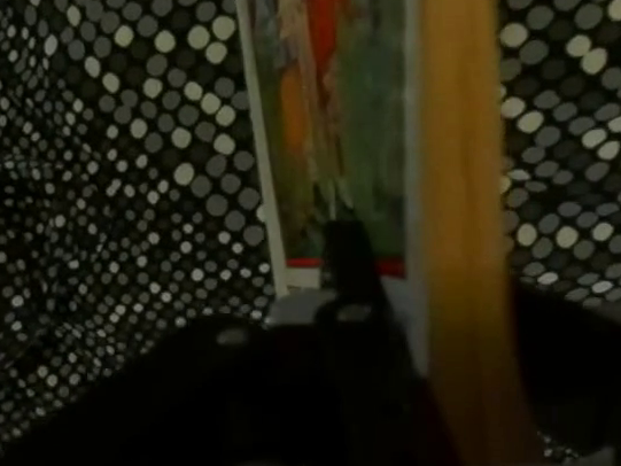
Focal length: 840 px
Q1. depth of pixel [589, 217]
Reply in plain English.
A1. Somewhere near 29.1 centimetres.

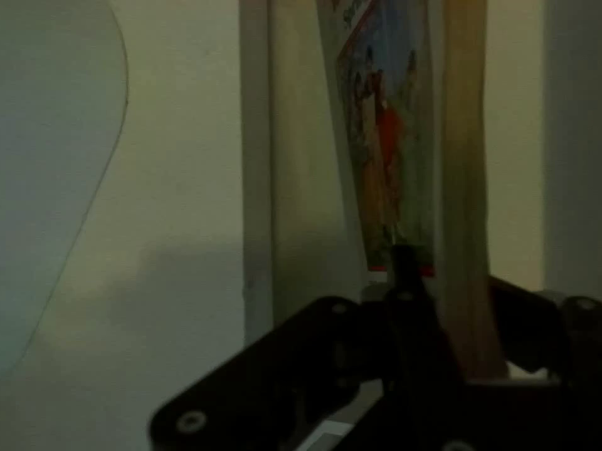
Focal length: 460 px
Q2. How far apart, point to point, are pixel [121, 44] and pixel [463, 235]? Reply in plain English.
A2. Straight line: 14.5 centimetres.

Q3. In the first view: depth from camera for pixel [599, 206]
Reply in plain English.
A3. I'd say 29.0 centimetres.

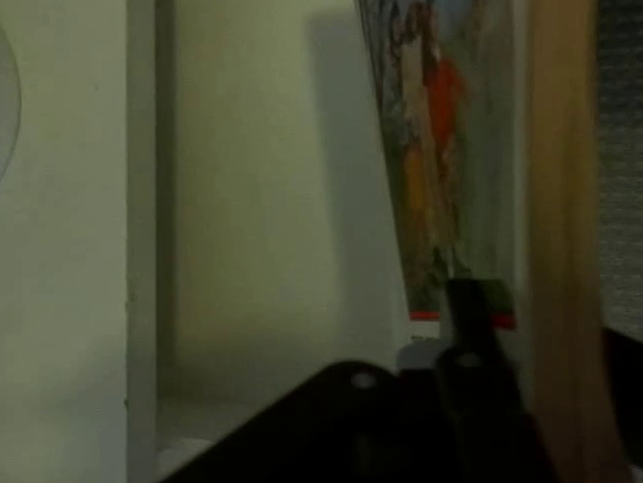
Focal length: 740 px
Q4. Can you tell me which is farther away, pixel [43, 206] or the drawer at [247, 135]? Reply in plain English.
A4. It would be the drawer at [247, 135].

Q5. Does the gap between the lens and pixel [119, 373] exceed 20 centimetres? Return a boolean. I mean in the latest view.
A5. True

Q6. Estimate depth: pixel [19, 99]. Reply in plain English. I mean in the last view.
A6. 31.2 centimetres.

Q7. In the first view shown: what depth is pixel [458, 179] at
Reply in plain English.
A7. Roughly 12.6 centimetres from the viewpoint.

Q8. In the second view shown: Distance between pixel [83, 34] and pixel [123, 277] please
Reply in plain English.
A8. It's about 9.4 centimetres.

